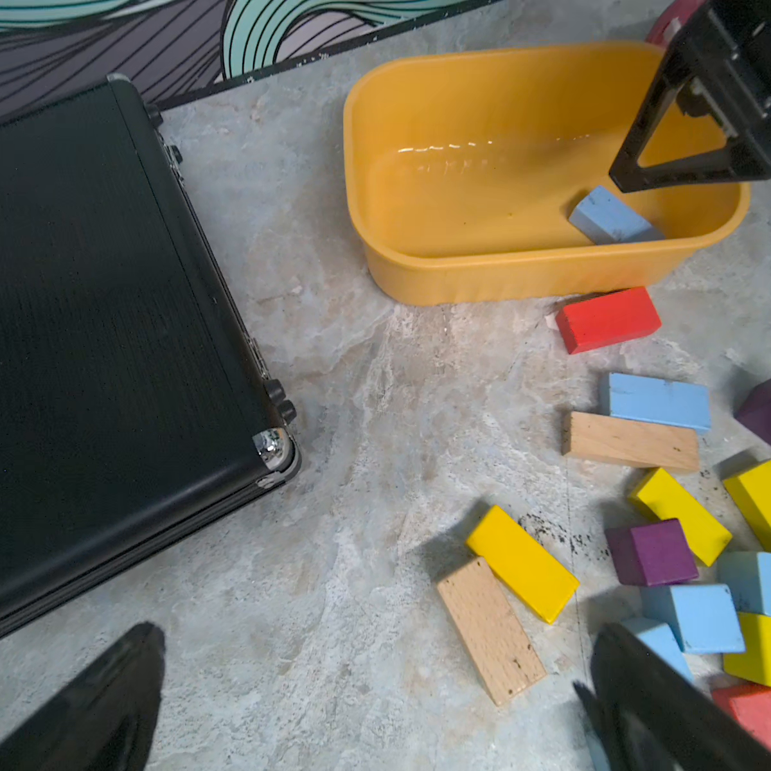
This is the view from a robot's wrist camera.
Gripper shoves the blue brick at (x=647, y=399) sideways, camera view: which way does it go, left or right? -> right
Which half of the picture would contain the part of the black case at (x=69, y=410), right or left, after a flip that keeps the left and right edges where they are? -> left
